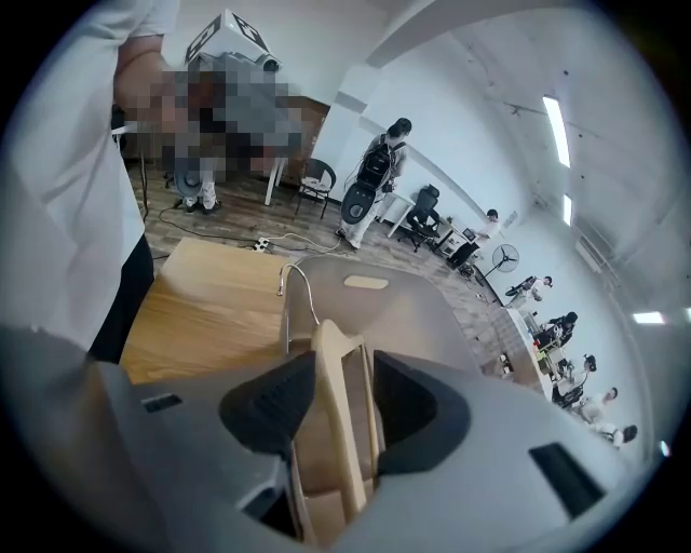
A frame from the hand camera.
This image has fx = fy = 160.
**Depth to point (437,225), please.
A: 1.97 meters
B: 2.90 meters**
B

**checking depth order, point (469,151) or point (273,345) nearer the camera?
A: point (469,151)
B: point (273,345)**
B

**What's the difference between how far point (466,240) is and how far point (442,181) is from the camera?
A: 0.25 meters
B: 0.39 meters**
B

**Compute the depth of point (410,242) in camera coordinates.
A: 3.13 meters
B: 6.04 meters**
A

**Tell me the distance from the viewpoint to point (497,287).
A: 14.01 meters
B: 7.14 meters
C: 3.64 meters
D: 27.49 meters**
C

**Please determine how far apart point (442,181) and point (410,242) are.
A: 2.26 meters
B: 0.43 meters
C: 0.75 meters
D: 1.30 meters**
D

